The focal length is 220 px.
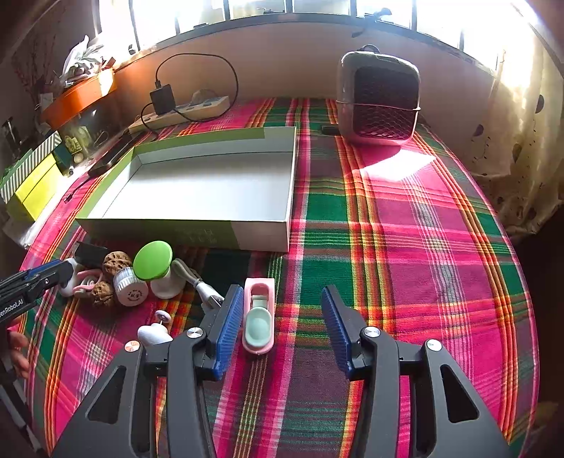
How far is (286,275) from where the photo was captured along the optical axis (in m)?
0.15

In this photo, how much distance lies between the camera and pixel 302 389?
10.4 cm

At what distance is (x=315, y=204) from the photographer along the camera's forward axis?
7.73 inches

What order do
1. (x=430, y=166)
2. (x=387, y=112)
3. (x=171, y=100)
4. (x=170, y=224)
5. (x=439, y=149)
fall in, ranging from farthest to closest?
1. (x=171, y=100)
2. (x=439, y=149)
3. (x=430, y=166)
4. (x=387, y=112)
5. (x=170, y=224)

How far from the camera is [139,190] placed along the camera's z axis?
0.23 metres

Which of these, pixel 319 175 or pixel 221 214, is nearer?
pixel 221 214

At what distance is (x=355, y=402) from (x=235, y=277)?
0.12m

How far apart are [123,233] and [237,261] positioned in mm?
123

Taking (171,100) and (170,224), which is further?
(171,100)

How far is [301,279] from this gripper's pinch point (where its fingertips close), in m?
0.03

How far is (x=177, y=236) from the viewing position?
0.17 meters

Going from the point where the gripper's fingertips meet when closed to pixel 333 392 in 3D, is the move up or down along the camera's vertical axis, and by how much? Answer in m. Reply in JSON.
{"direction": "down", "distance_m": 0.056}

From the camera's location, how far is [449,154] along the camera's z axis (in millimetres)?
268

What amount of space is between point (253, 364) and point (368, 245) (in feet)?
0.40

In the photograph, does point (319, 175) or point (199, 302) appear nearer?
point (199, 302)

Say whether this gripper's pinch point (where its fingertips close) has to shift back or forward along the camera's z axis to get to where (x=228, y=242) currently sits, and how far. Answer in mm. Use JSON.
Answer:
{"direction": "forward", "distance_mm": 35}

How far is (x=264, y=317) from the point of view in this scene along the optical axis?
118 millimetres

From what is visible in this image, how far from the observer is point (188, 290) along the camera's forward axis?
0.489 feet

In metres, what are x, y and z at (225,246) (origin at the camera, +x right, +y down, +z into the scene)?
(-0.044, 0.008, 0.169)

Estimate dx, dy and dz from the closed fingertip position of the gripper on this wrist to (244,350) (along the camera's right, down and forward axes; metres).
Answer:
(-0.024, 0.035, -0.008)

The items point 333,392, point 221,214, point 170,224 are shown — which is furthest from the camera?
point 221,214

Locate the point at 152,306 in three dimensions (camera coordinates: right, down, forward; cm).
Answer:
(-9.9, 5.4, 14.0)

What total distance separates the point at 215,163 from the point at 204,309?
7.23 inches

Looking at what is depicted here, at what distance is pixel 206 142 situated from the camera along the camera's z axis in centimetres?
24.7

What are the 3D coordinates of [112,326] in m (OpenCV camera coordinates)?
(-0.140, 0.075, 0.128)

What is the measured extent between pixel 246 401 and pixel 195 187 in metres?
0.21

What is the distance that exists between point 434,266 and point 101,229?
0.32 metres
